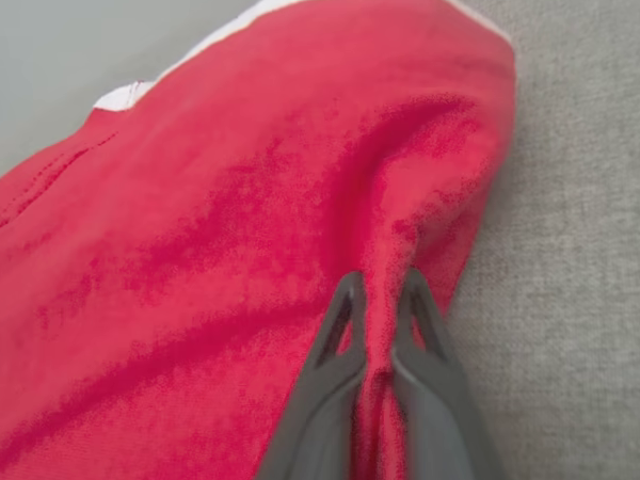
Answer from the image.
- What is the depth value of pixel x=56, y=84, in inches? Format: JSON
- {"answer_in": 34.4}
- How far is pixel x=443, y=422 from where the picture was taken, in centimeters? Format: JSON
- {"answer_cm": 6.7}
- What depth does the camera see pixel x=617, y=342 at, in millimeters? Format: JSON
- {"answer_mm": 103}
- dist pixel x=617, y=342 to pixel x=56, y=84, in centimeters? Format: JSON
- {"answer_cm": 94.6}
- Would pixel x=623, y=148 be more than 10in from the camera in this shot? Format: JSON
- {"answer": false}
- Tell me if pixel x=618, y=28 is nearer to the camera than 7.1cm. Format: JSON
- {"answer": false}
